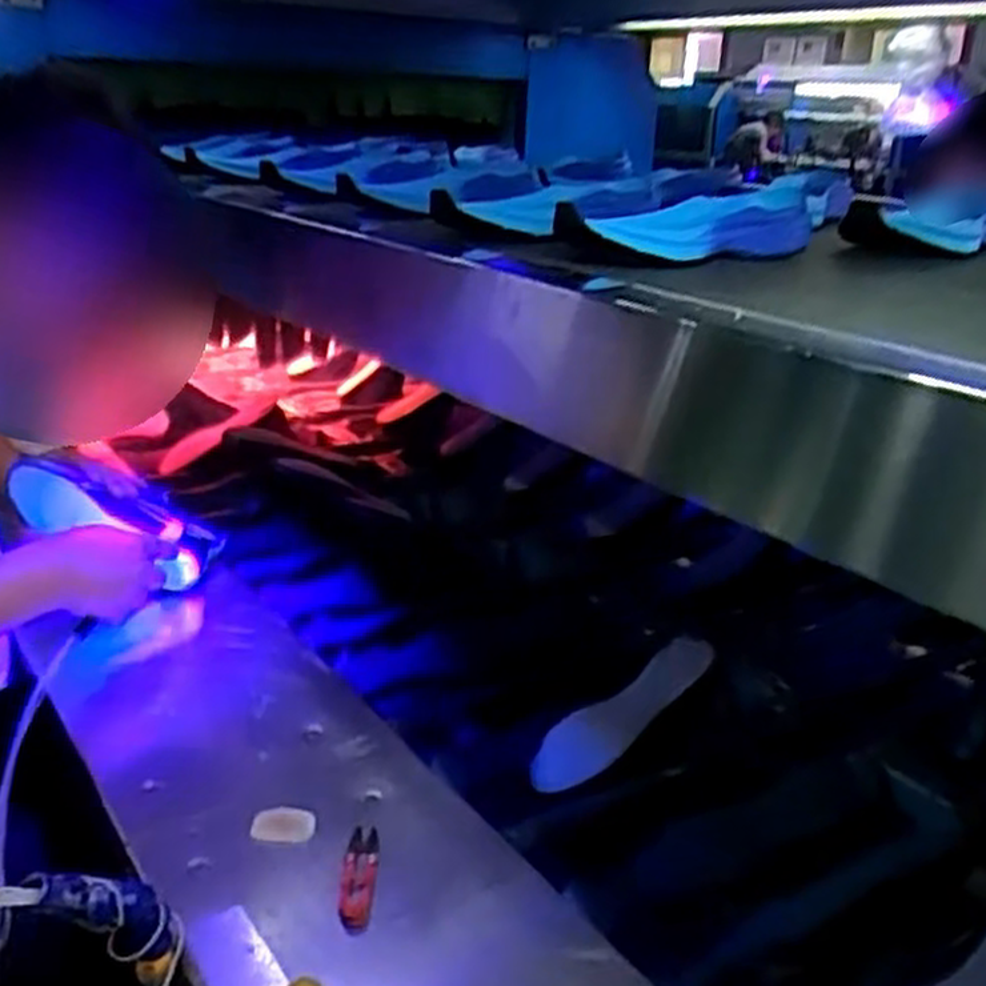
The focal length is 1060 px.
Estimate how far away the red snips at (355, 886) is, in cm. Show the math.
Endpoints: (367, 826), (351, 932)
True span ≈ 7.6 cm
Span in the image = √((367 − 351)² + (932 − 826)²) = 107 px
Distance = focal length × true span ÷ span in the image = 1060 × 7.6 ÷ 107 = 75.3 cm
